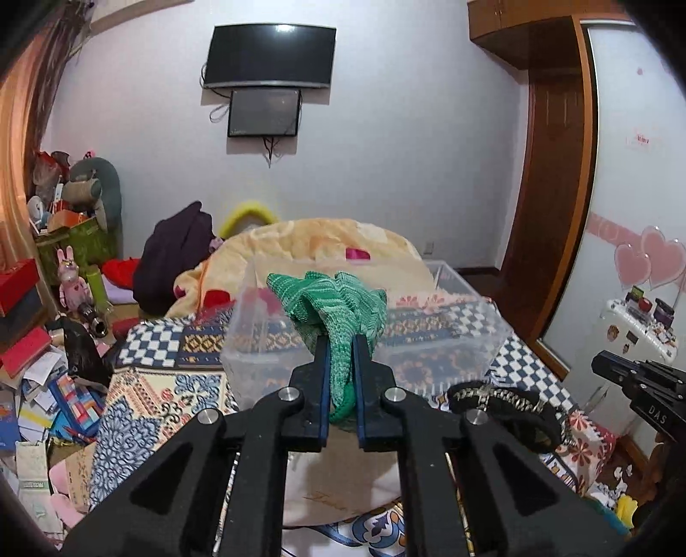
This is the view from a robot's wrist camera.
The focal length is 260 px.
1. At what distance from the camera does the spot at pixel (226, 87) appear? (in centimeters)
~110.7 cm
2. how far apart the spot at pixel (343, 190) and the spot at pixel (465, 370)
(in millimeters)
~1528 mm
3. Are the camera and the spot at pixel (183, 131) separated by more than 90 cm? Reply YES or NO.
YES
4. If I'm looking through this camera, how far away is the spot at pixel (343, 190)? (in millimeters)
~1611 mm
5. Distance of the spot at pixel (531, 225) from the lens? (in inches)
~71.2 in
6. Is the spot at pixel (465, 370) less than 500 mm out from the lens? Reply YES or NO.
YES
